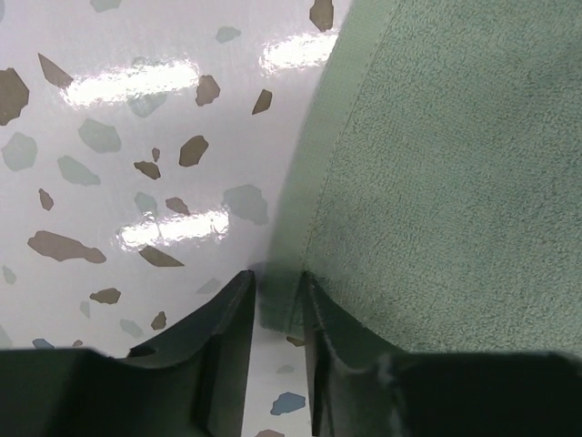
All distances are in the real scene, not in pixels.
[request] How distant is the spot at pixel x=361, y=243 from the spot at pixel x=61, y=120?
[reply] roughly 123 mm
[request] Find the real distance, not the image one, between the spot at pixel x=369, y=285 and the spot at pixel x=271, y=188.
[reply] roughly 56 mm
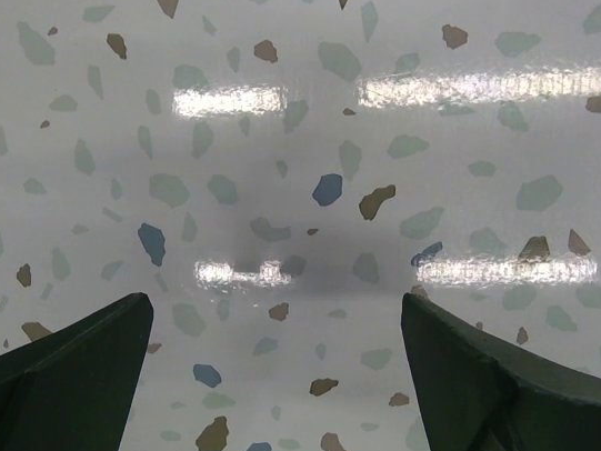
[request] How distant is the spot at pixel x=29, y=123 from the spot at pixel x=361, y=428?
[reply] roughly 222 mm
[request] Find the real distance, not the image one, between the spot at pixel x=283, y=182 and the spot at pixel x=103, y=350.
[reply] roughly 110 mm
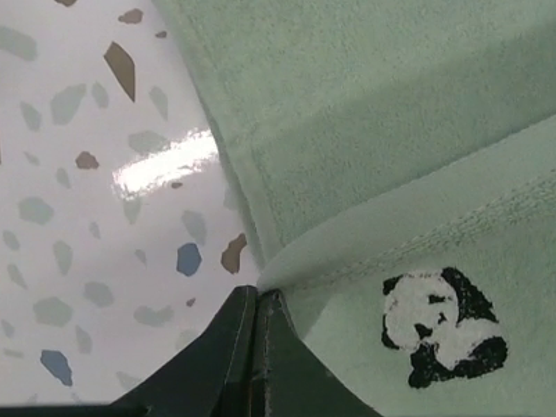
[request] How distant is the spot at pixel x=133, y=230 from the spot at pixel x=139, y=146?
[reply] roughly 39 mm
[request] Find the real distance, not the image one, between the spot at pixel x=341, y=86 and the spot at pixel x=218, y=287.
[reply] roughly 107 mm
